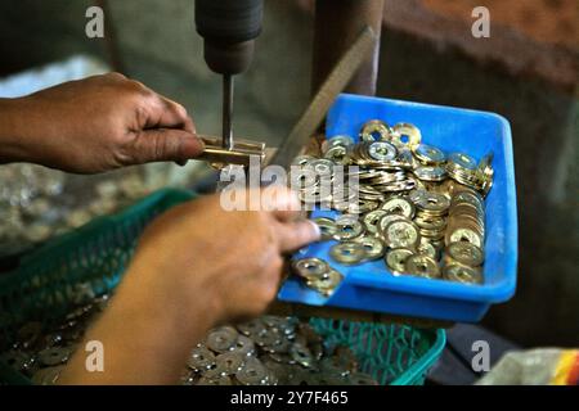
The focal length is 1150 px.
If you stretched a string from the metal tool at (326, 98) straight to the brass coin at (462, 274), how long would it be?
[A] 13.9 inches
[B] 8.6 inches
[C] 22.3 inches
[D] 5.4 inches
B

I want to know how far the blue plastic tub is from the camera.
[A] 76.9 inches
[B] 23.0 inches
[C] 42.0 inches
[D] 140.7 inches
C

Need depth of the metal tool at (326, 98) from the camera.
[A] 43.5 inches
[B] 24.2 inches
A

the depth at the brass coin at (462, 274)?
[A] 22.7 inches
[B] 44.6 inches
B

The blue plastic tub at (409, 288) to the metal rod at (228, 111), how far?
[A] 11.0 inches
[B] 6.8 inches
A

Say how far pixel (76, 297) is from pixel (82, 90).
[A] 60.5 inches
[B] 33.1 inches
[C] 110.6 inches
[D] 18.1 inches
D

